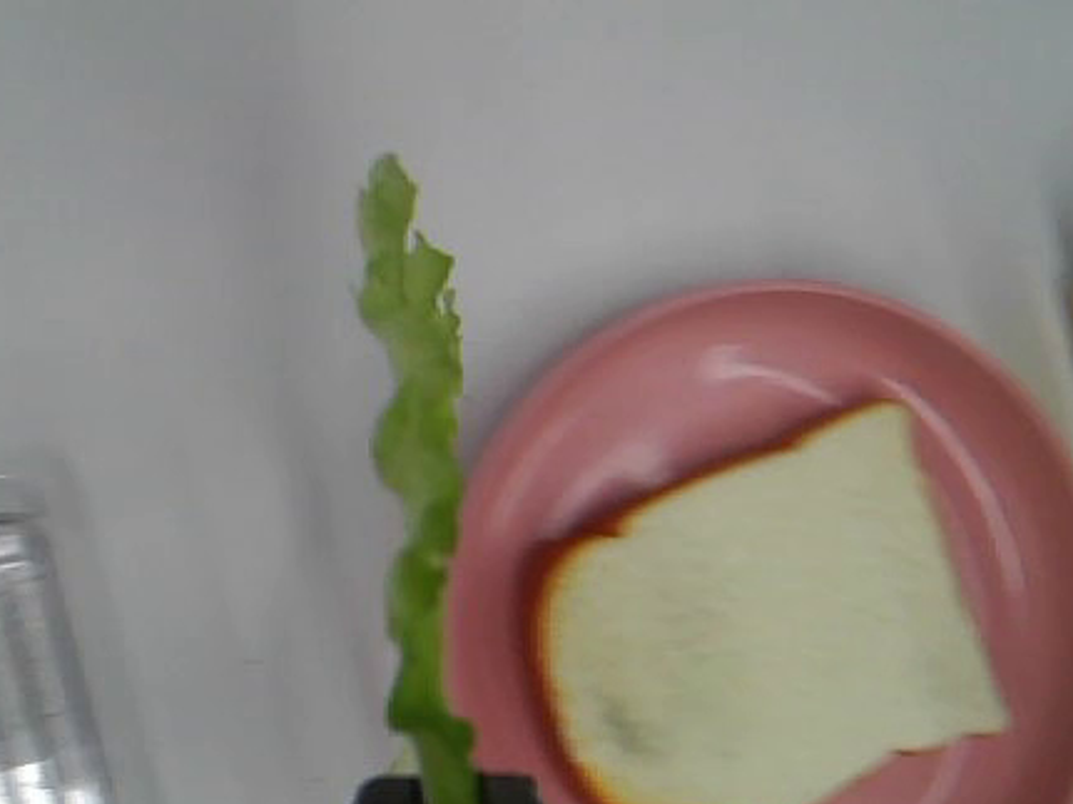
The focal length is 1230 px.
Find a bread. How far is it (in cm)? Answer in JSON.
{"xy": [755, 633], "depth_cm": 34.6}
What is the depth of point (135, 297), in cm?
35.1
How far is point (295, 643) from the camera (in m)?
0.35
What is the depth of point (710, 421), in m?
0.37
